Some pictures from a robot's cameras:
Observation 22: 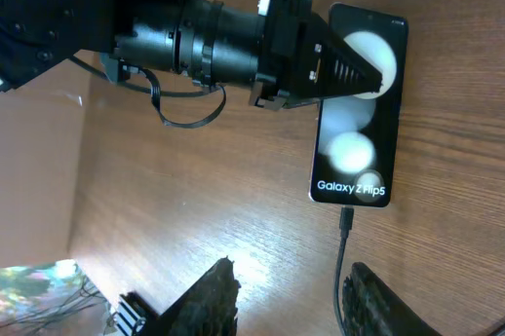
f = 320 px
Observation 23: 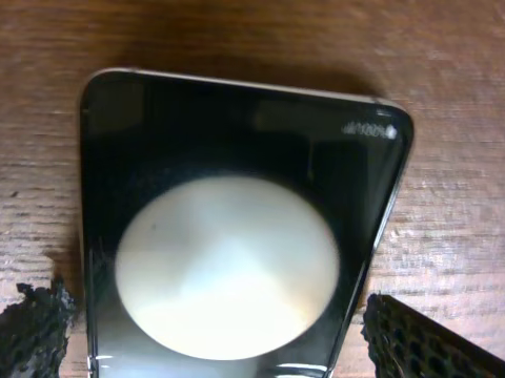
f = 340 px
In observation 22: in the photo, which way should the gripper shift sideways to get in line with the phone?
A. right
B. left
A
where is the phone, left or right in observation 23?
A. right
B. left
B
